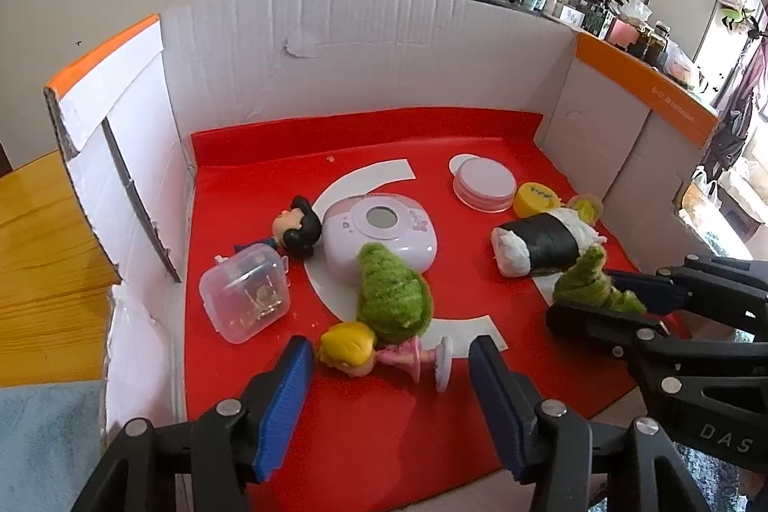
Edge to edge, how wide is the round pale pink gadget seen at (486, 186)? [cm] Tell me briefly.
3.8 cm or so.
